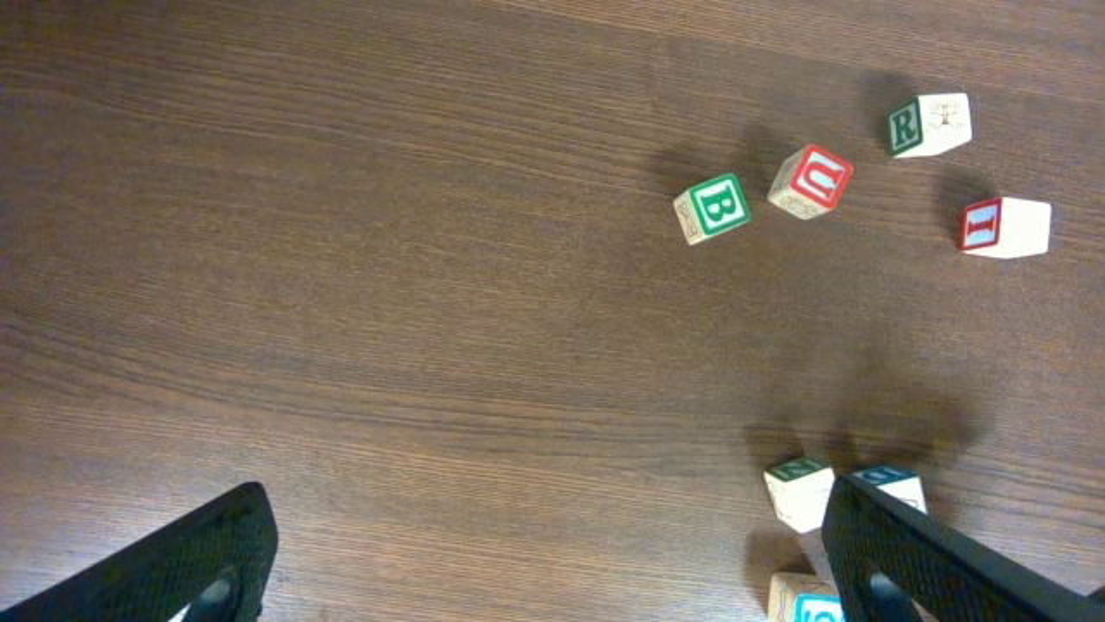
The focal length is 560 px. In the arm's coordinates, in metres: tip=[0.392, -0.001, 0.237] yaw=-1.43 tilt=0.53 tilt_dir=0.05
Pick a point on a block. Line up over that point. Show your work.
Block: pixel (815, 171)
Where the gripper would land: (530, 397)
Gap right in the image ≈ 0.163 m
Gap up in the image ≈ 0.132 m
Image right, in the arm's axes = (cos(yaw), sin(yaw)) = (cos(-1.43), sin(-1.43)) = (0.140, -0.990)
Image up, in the arm's axes = (-sin(yaw), cos(yaw)) = (0.990, 0.140)
Move = gap right · image right + gap up · image up = 0.163 · (0.140, -0.990) + 0.132 · (0.990, 0.140) = (0.154, -0.143) m
New position = tip + move = (0.392, -0.001) + (0.154, -0.143) = (0.546, -0.144) m
Length of the move = √(0.154² + (-0.143)²) = 0.210 m
Lined up to begin with (within 0.02 m)? 0.210 ≥ 0.02, so no
